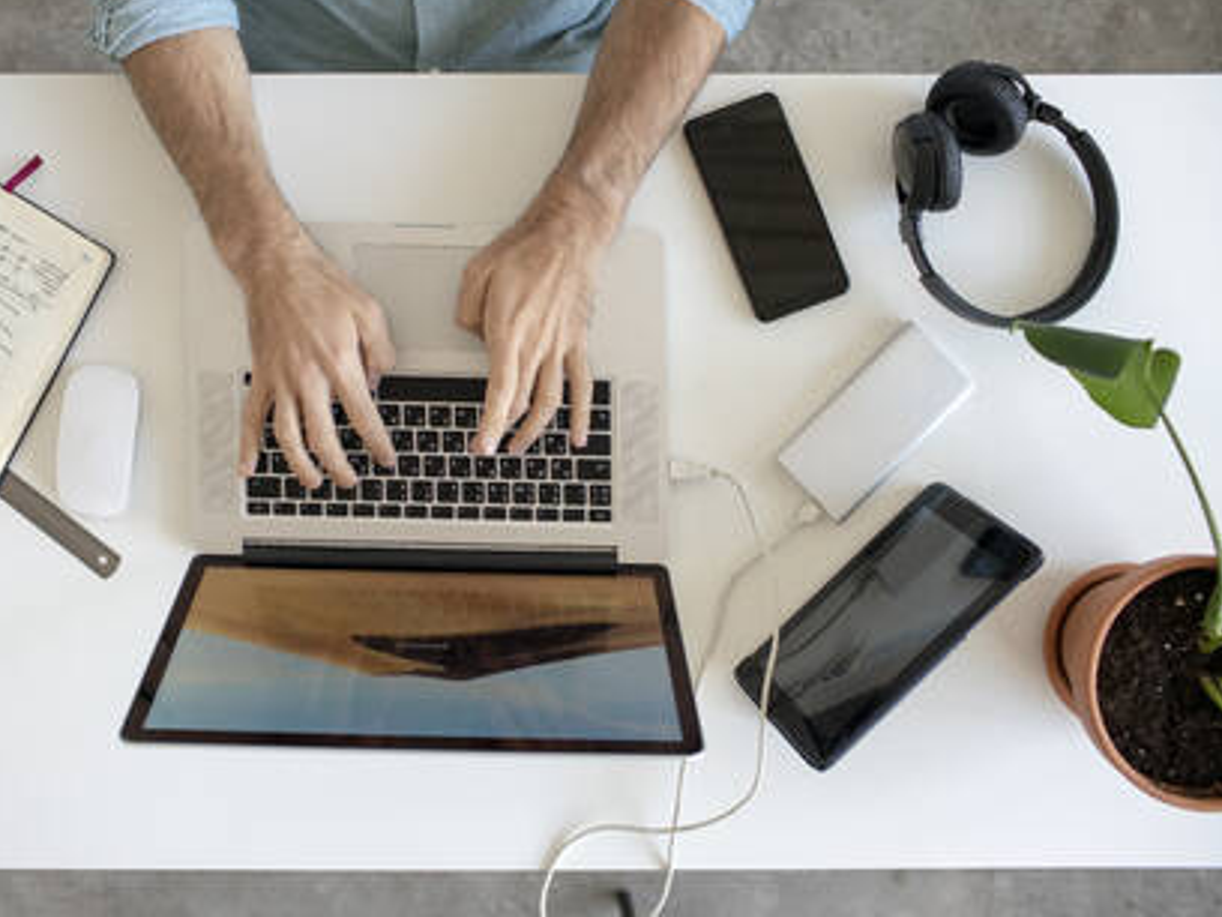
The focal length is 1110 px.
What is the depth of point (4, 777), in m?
0.82
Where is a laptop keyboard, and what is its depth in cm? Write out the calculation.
Location: (447, 465)
Edges: (247, 480), (609, 459)
Apparent size = sqrt((609 - 247)**2 + (480 - 459)**2) = 363 px
True size ~ 26.7 cm
Distance = focal length * true size / apparent size = 1110 * 26.7 / 363 = 81.6 cm
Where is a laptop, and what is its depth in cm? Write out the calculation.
Location: (429, 537)
Edges: (166, 627), (663, 465)
Apparent size = sqrt((663 - 166)**2 + (627 - 465)**2) = 523 px
True size ~ 37.7 cm
Distance = focal length * true size / apparent size = 1110 * 37.7 / 523 = 80.0 cm
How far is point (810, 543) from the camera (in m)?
0.84
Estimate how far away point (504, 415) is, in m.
0.80
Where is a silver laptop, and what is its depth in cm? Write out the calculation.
Location: (441, 418)
Edges: (190, 400), (663, 430)
Apparent size = sqrt((663 - 190)**2 + (430 - 400)**2) = 474 px
True size ~ 35.1 cm
Distance = focal length * true size / apparent size = 1110 * 35.1 / 474 = 82.2 cm
